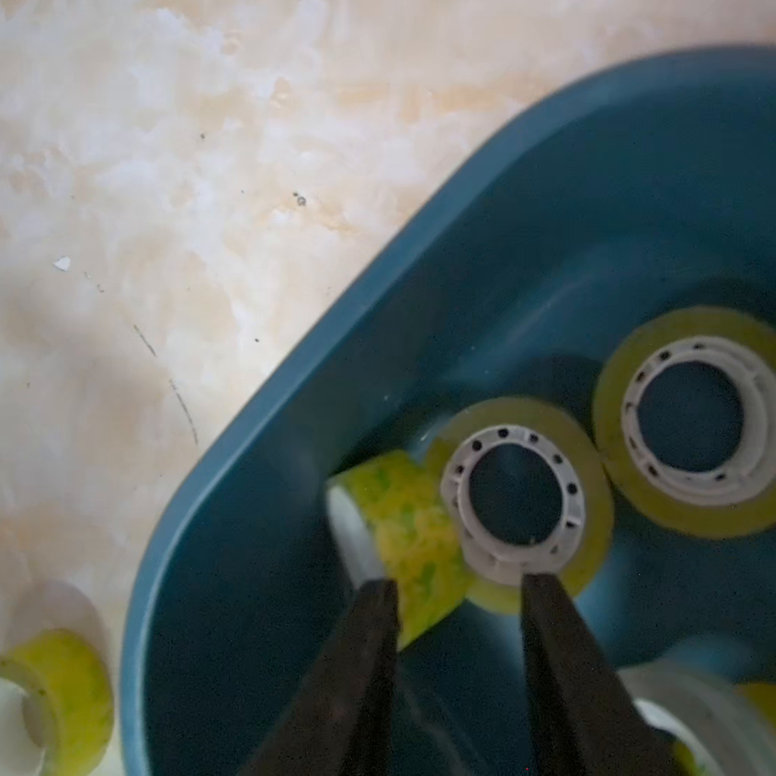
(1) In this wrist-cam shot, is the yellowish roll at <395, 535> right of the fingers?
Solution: nope
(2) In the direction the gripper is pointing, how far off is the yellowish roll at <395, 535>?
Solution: 0.016 m
